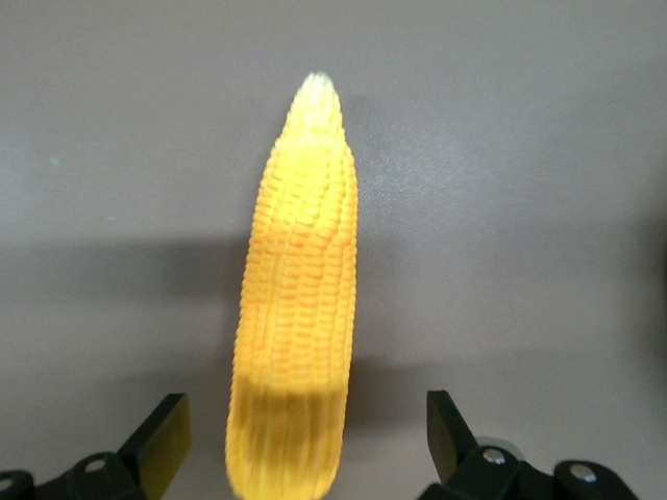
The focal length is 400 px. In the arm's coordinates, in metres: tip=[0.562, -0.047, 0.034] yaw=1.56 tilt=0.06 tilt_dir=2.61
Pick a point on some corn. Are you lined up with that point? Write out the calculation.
Corn: pixel (297, 302)
Where the gripper would land: (309, 398)
Error right in the image: about -0.002 m
Error up in the image: about 0.043 m
Image right, in the arm's axes = (cos(yaw), sin(yaw)) = (cos(1.56), sin(1.56)) = (0.011, 1.000)
Image up, in the arm's axes = (-sin(yaw), cos(yaw)) = (-1.000, 0.011)
Move = error right * image right + error up * image up = -0.002 * (0.011, 1.000) + 0.043 * (-1.000, 0.011) = (-0.043, -0.002) m
Goal = tip + move = (0.562, -0.047) + (-0.043, -0.002) = (0.519, -0.049) m
Distance to move = sqrt((-0.043)^2 + (-0.002)^2) = 0.043 m
Lined up (within 0.02 m)? 0.043 >= 0.02, so no
